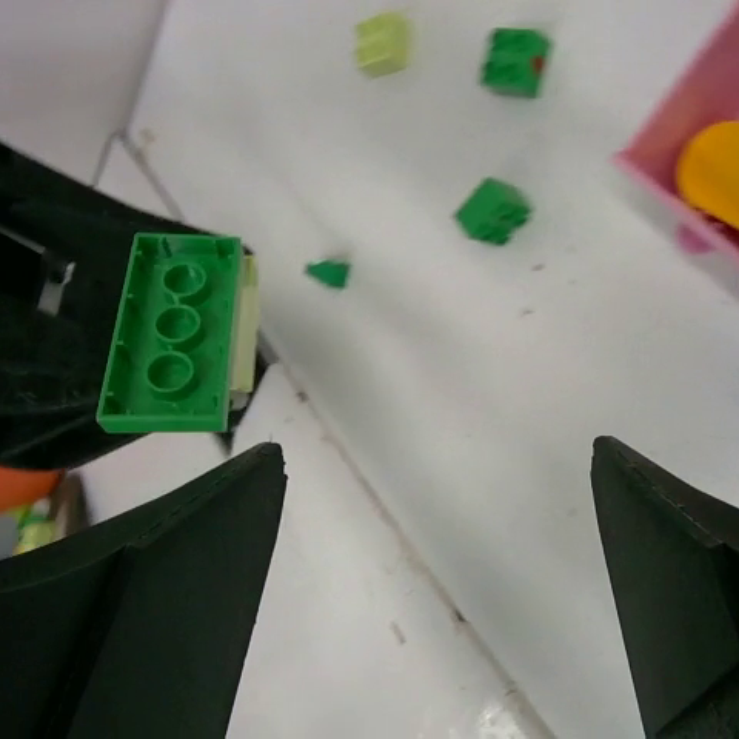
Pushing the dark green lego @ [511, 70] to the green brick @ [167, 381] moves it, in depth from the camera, closer
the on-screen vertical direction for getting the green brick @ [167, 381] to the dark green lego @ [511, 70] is up
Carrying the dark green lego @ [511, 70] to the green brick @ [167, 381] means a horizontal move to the left in the frame.
